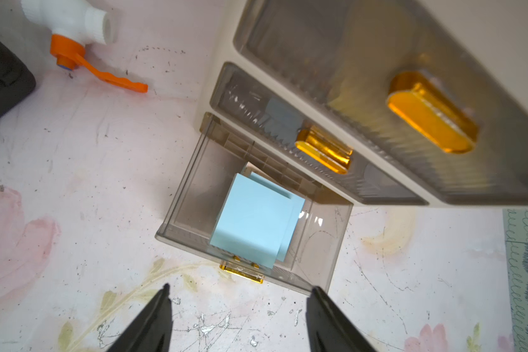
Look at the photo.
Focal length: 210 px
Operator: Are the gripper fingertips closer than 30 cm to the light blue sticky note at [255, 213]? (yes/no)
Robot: yes
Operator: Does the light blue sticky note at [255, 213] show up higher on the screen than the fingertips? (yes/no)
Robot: Yes.
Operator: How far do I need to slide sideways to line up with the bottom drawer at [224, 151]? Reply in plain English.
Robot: With respect to the gripper tips, the lateral displacement of the bottom drawer is 2 cm left.
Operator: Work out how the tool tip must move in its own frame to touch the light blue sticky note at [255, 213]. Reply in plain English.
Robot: Measured from the fingertips in the tool frame, the light blue sticky note at [255, 213] lies 2 cm right, 5 cm down and 13 cm forward.
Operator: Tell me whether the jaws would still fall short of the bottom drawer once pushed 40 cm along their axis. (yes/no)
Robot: no
